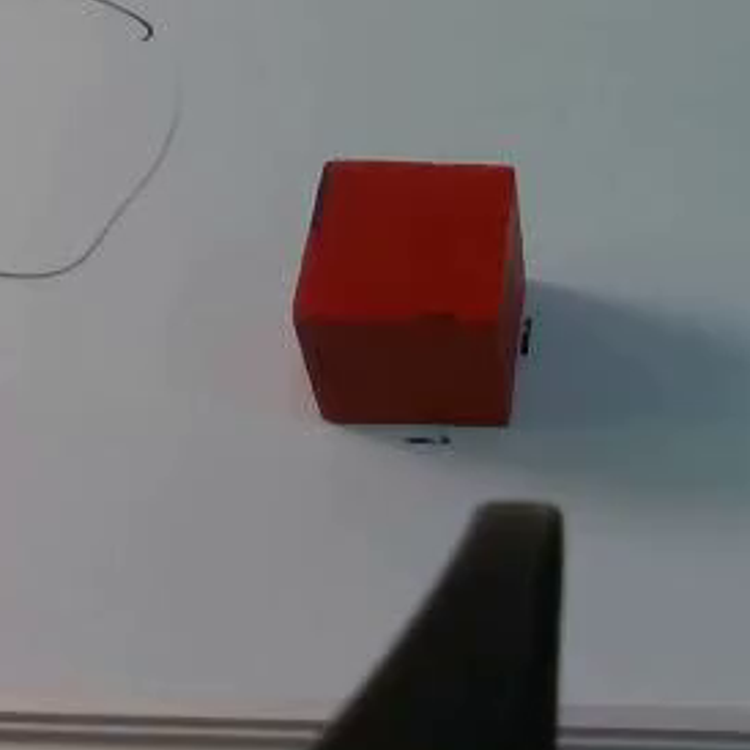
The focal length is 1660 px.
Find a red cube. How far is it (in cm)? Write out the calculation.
Pixel: (414, 272)
Endpoints: (406, 424), (412, 161)
Apparent span = sqrt((412 - 406)^2 + (424 - 161)^2) = 263 px
Real span ≈ 6.8 cm
Depth = focal length * real span / apparent span = 1660 * 6.8 / 263 = 42.9 cm
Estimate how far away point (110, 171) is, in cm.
49.3
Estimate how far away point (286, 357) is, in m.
0.45
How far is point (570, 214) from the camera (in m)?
0.48
